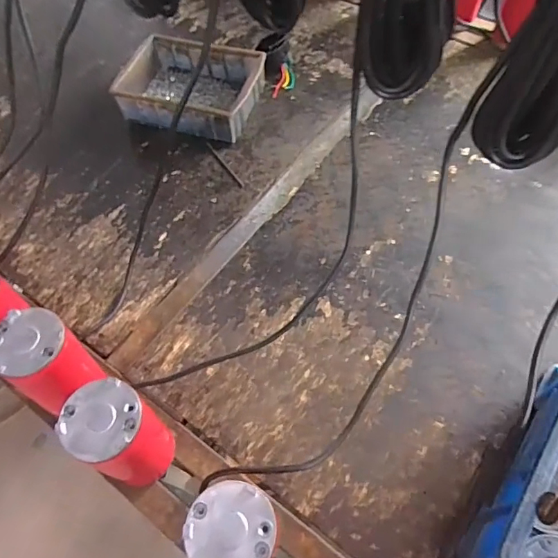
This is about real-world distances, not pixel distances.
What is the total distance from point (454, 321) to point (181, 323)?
394mm

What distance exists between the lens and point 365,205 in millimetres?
774

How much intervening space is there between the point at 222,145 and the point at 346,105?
264 millimetres

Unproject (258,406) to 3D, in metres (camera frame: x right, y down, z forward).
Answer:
(-0.027, 0.168, 0.606)

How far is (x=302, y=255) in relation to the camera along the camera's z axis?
2.368ft

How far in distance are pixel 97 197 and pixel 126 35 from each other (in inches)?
20.05

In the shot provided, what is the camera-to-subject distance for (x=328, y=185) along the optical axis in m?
0.79

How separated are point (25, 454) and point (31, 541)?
0.812 feet

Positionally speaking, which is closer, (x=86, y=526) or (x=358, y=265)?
(x=358, y=265)

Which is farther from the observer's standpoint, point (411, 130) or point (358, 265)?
point (411, 130)

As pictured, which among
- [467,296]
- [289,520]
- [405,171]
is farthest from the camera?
[405,171]

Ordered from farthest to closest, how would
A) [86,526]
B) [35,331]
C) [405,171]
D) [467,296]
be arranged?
[86,526]
[405,171]
[467,296]
[35,331]

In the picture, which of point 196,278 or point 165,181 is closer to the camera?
point 196,278

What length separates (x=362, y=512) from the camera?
1.773ft

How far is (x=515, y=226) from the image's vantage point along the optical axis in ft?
2.48

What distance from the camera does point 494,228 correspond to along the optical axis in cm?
74.7

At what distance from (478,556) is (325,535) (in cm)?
16.8

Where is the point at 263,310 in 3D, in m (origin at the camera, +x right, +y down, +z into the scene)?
(-0.023, 0.046, 0.676)

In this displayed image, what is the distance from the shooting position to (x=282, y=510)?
1.749 ft

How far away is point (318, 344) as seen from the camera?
2.115 feet

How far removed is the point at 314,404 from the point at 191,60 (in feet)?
2.37

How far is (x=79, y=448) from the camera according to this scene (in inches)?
16.20

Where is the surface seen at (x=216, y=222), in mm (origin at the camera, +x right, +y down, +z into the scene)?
(-104, -93, 762)
